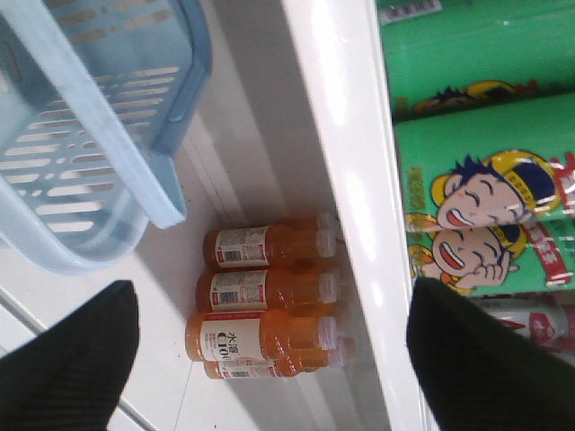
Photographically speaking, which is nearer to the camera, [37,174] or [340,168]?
[340,168]

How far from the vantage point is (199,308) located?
0.62 m

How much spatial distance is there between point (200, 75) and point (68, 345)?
31.7 centimetres

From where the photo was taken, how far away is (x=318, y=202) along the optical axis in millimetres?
715

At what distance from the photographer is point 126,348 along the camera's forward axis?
110mm

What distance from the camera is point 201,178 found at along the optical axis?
2.292 feet

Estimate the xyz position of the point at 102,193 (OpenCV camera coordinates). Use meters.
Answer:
(-0.100, -0.003, 0.258)

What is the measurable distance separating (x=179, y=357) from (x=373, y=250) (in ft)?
1.41

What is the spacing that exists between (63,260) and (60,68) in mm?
98

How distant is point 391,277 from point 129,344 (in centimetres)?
17.3

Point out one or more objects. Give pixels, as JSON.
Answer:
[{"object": "basket", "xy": [89, 135]}]

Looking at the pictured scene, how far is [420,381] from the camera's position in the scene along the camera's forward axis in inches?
4.54

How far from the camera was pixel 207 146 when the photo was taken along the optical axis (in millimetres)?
659

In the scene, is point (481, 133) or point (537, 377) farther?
point (481, 133)

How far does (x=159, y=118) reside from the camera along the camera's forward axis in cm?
32.0

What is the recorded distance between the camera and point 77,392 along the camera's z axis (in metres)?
0.09

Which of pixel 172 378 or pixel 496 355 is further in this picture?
pixel 172 378

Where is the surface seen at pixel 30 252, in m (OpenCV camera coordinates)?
(-0.109, 0.024, 0.199)
